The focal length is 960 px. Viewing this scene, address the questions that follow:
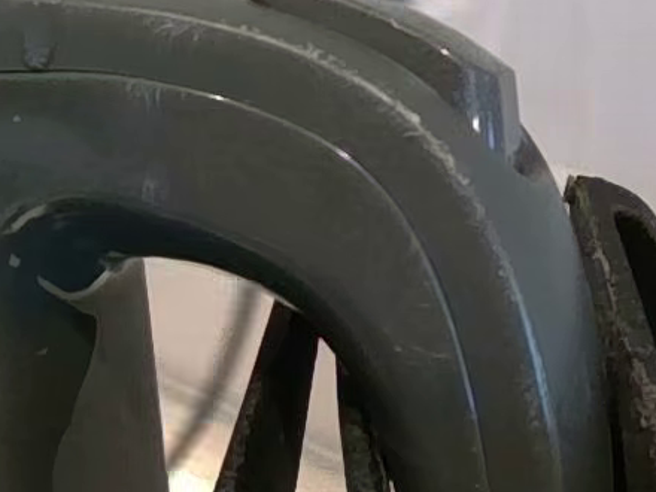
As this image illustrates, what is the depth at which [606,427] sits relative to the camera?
89 mm

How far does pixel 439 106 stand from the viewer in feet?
0.287

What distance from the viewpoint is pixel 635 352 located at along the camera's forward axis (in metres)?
0.092

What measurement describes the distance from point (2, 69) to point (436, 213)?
1.68 inches

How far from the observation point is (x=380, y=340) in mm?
86

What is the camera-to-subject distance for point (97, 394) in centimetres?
11.6

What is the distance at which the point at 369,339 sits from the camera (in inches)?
3.41

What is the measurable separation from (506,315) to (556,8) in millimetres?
288

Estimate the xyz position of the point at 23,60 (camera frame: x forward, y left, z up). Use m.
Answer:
(0.091, 0.028, 0.017)

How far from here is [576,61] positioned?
349mm

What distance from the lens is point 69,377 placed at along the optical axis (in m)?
0.109

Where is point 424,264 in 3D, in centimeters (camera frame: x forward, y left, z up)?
(8.4, -0.9, -0.2)

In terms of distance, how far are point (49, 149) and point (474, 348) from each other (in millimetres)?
43

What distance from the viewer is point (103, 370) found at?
11.7 centimetres

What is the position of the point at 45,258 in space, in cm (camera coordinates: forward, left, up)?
(9.8, 2.8, -0.1)
